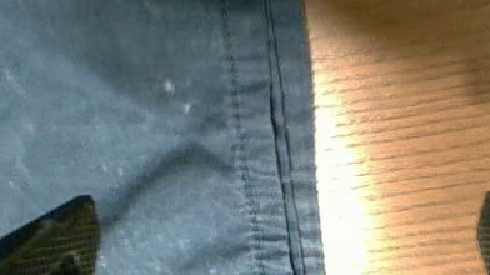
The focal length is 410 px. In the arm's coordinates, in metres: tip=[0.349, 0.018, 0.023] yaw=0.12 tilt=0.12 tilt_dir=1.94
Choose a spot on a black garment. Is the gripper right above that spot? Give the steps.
Black garment: at (98, 51)
Where the gripper would land: (288, 161)
Error right in the picture ≈ -0.054 m
Error up in the picture ≈ 0.034 m
Picture right, in the arm's axes = (cos(yaw), sin(yaw)) = (cos(0.12), sin(0.12)) = (0.993, 0.120)
Picture up, in the arm's axes = (-sin(yaw), cos(yaw)) = (-0.120, 0.993)
Move = error right × picture right + error up × picture up = -0.054 × (0.993, 0.120) + 0.034 × (-0.120, 0.993) = (-0.058, 0.027) m
Target = tip + move = (0.349, 0.018) + (-0.058, 0.027) = (0.291, 0.045) m
Distance to move = √((-0.058)² + 0.027²) = 0.064 m
Lined up (within 0.02 m)? 0.064 ≥ 0.02, so no
